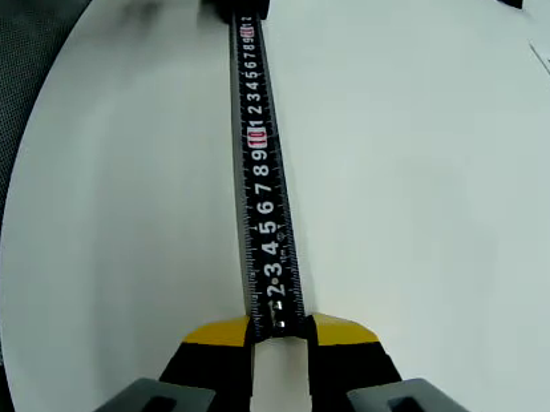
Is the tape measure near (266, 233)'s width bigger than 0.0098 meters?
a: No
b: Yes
b
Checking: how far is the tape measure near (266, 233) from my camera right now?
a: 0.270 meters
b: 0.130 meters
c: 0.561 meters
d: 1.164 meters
b
